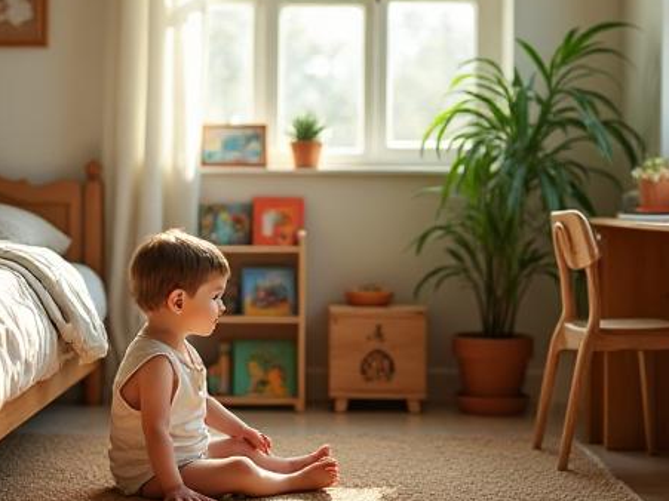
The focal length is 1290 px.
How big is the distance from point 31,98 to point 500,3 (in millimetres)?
1843

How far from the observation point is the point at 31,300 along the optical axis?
3134 mm

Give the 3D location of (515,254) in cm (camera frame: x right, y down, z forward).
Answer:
(63, 1, 456)

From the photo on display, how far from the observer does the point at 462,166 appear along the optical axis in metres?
4.73

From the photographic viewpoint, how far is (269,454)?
3406 millimetres

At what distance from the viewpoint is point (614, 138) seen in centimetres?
454

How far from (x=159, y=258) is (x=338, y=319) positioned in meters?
1.71

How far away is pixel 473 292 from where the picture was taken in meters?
4.93

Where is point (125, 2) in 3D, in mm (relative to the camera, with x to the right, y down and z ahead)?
(-763, -909, 4640)

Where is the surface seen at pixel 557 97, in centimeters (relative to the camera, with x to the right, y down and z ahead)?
(82, -57, 484)

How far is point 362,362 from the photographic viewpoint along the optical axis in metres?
4.58

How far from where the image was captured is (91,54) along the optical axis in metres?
4.82

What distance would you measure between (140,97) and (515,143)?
1.36 metres

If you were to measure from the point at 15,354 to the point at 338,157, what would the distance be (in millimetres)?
2447

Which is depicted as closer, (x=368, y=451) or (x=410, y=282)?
(x=368, y=451)

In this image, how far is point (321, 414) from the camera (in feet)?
14.8

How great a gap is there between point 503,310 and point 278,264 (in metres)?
0.85

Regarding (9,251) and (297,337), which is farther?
(297,337)

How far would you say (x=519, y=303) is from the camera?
16.0 feet

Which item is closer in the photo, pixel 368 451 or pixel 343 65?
pixel 368 451

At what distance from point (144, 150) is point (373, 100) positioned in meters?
0.94
